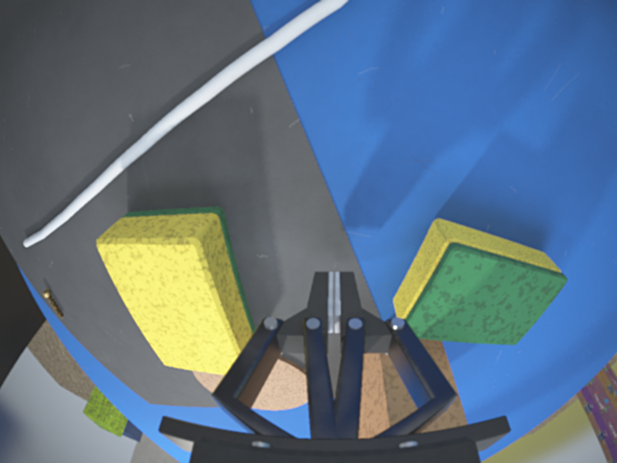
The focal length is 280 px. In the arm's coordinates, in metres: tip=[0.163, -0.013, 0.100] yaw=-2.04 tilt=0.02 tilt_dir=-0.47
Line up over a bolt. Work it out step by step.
Bolt: at (53, 302)
Going straight down, the gripper lands at: (334, 261)
Offset right in the image ≈ -0.266 m
Offset up in the image ≈ -0.057 m
Image right, in the arm's axes = (cos(yaw), sin(yaw)) = (cos(-2.04), sin(-2.04)) = (-0.452, -0.892)
Image up, in the arm's axes = (-sin(yaw), cos(yaw)) = (0.892, -0.452)
Move = offset right · image right + offset up · image up = -0.266 · (-0.452, -0.892) + (-0.057) · (0.892, -0.452) = (0.069, 0.263) m
New position = tip + move = (0.163, -0.013) + (0.069, 0.263) = (0.232, 0.250) m
Length of the move = √(0.069² + 0.263²) = 0.272 m
Lined up before moving (within 0.02 m)? 0.272 ≥ 0.02, so no
